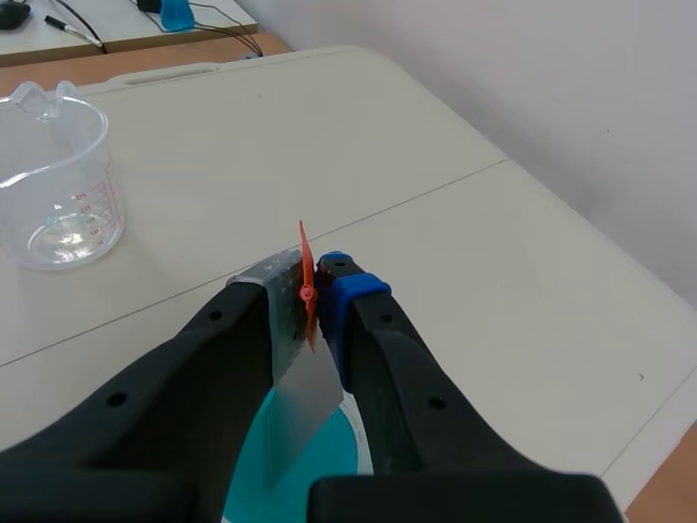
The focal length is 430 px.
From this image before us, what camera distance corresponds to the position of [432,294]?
1.118 ft

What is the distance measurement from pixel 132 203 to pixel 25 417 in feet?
0.564

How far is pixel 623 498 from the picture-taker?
268 mm

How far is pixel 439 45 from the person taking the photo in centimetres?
65.4

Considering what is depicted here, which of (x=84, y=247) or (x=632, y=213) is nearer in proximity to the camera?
(x=84, y=247)

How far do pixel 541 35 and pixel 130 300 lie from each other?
551 millimetres

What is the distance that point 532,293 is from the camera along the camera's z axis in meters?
0.358

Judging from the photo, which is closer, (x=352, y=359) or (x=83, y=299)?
(x=352, y=359)

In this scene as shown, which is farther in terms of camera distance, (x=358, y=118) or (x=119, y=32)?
(x=119, y=32)

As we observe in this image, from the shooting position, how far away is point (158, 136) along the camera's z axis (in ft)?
1.295

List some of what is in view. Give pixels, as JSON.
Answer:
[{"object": "handle", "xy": [306, 274]}]

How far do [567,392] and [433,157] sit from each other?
10.22 inches

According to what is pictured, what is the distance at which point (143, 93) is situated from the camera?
426 mm

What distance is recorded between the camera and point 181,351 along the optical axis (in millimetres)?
75

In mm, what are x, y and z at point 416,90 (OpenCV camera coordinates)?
(77, -208, 526)

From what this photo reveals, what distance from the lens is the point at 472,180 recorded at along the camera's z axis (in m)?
0.438

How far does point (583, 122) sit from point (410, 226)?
0.313m

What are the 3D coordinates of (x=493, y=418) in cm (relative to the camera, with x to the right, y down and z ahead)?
(9.4, 10.8, 28.6)
